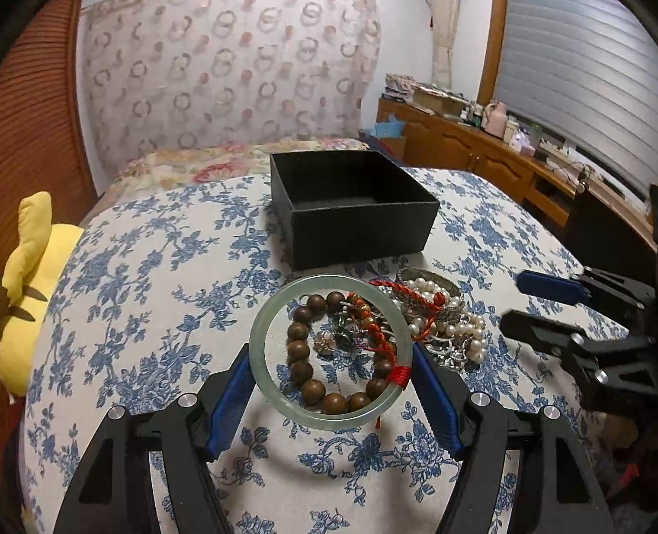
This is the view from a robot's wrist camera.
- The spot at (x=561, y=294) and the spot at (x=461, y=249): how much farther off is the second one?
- 127 mm
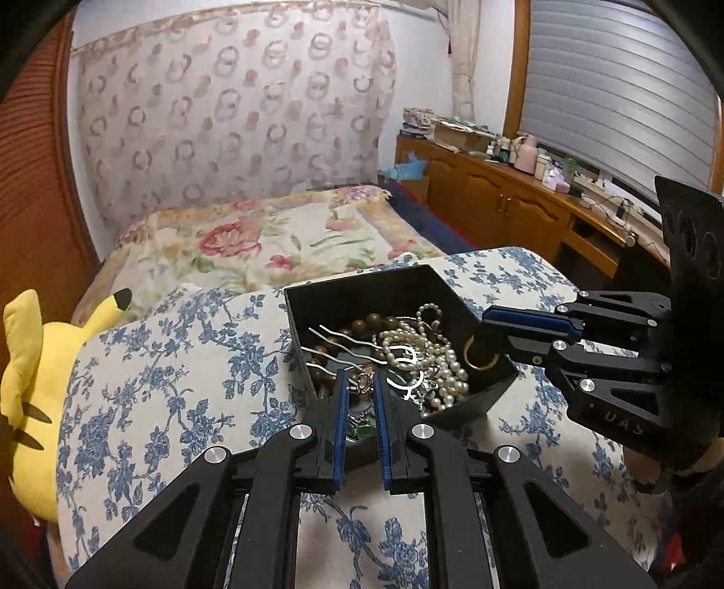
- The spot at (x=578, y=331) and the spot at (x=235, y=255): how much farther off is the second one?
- 739 mm
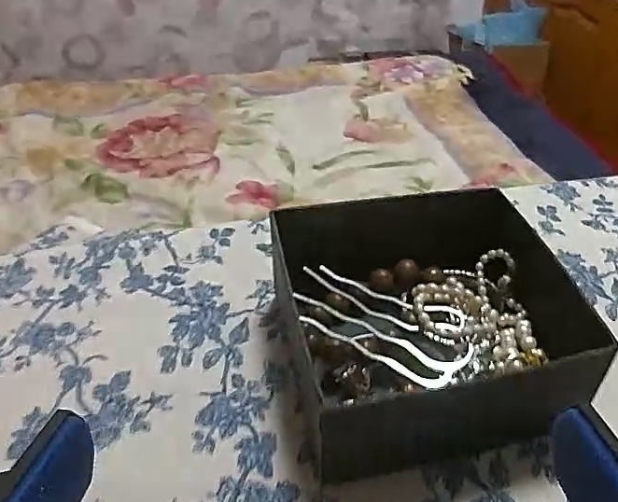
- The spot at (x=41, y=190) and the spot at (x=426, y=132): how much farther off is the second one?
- 194 mm
